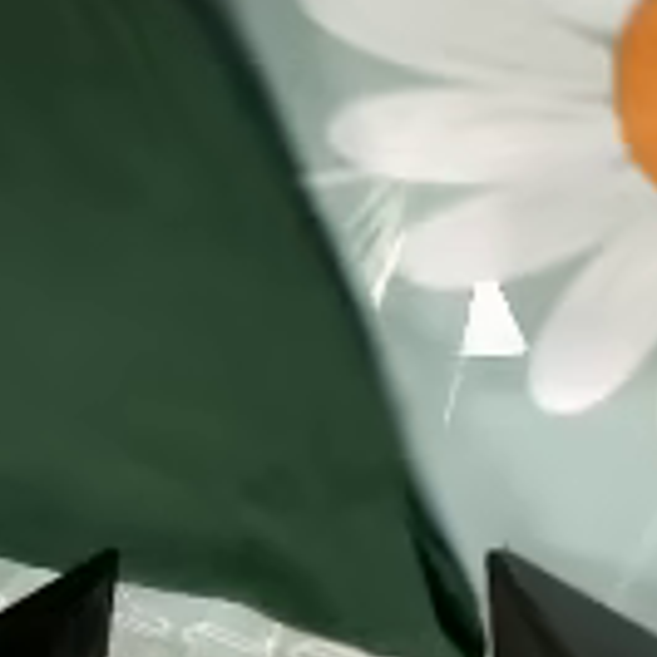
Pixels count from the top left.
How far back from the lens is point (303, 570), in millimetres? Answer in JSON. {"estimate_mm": 230}
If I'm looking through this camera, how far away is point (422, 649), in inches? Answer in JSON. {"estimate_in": 9.0}
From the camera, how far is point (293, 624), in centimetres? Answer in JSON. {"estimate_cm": 24.9}
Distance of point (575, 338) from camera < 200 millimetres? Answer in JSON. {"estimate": true}
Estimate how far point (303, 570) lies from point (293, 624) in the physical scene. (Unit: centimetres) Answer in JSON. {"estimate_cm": 2.5}
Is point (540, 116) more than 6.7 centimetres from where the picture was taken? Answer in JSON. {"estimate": true}
